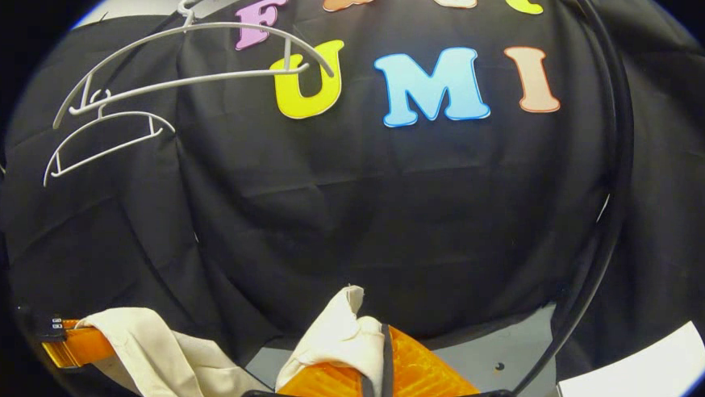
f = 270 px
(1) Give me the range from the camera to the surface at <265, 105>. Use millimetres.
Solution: Approximately 849 mm.
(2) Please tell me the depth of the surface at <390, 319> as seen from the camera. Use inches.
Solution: Approximately 37.8 in.
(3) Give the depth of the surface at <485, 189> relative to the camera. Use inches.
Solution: Approximately 29.3 in.
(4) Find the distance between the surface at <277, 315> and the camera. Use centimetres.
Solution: Approximately 106.7 cm.
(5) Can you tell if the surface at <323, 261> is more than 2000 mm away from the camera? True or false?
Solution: False.
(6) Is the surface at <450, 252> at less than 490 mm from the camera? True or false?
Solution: False.
